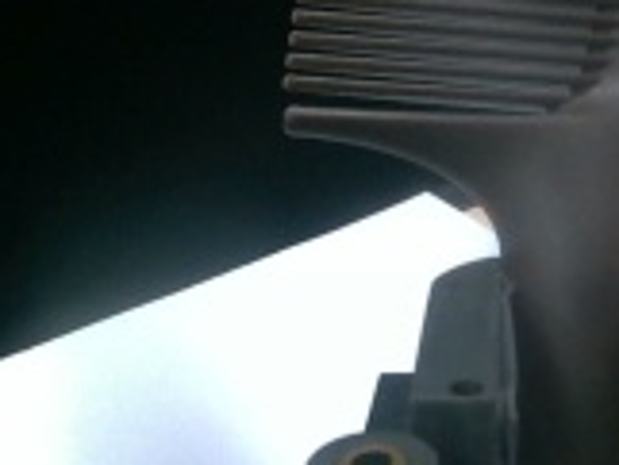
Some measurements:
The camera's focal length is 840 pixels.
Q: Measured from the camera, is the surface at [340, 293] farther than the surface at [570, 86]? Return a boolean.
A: true
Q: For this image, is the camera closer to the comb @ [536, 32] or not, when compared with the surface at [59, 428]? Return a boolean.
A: true
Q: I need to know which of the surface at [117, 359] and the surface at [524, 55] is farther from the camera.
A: surface at [117, 359]
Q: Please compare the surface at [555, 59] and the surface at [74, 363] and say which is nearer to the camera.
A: surface at [555, 59]
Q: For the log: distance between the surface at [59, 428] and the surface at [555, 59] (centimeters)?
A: 37
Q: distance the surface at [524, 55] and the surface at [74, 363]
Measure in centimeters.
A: 41
